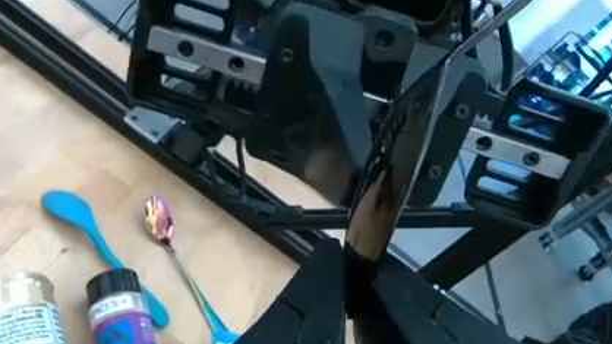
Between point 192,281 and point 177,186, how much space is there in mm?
137

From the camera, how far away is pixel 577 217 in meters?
4.397

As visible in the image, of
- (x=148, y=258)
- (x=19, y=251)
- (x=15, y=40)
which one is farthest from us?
(x=15, y=40)

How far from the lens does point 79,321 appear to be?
0.394 meters

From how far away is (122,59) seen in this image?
68.8 cm

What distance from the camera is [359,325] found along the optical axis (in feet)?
0.298

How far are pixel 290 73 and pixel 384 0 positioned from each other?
0.184 ft

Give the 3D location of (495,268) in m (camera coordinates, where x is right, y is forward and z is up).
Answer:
(1.328, 3.347, -0.678)

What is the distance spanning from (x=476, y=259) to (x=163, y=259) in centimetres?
37.7

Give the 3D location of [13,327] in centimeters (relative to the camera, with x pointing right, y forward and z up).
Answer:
(-19.4, 30.8, -10.3)

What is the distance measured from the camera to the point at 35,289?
1.093ft

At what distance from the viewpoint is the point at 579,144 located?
0.633ft

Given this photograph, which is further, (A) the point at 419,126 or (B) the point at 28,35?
(B) the point at 28,35

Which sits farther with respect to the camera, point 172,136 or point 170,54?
point 172,136

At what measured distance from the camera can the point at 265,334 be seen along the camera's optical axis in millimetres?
64

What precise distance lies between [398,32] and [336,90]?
0.051 m

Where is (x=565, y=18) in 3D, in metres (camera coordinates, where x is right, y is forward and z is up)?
(2.445, 4.483, 1.448)

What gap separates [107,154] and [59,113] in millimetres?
72

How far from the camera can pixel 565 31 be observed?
176.78 inches

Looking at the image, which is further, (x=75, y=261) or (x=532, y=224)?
(x=75, y=261)

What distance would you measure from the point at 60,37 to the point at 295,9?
55.4cm

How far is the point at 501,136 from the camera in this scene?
191 mm

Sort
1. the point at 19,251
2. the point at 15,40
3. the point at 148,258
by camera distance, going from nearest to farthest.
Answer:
1. the point at 19,251
2. the point at 148,258
3. the point at 15,40
